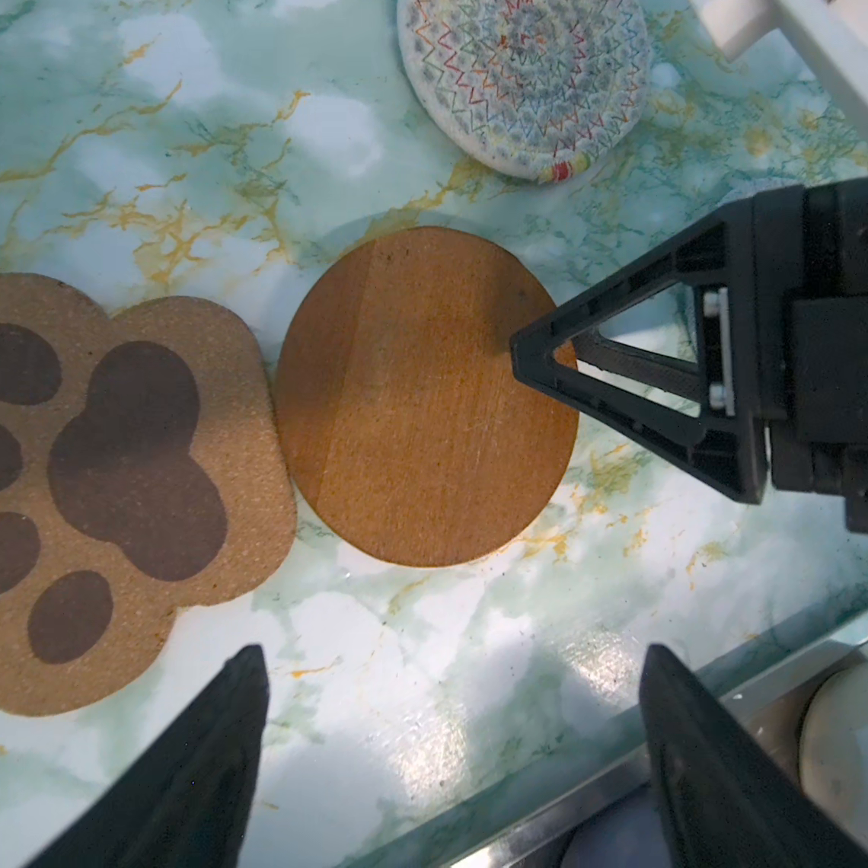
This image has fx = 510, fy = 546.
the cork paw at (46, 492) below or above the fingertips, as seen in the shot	Above.
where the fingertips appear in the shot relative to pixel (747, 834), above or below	Above.
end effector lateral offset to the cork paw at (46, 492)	0.117 m left.
